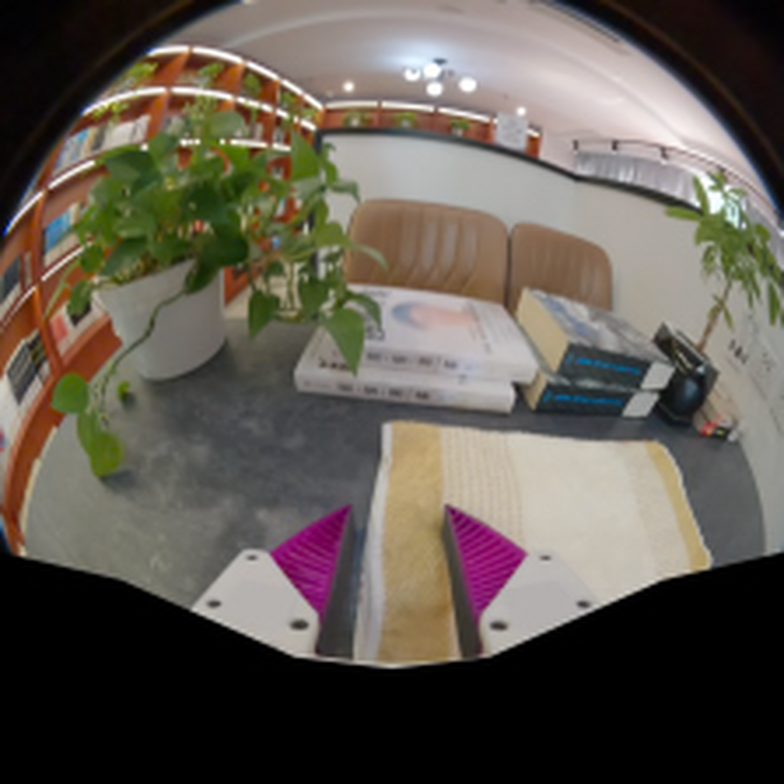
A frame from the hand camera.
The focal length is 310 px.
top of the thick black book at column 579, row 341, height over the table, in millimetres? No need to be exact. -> 85
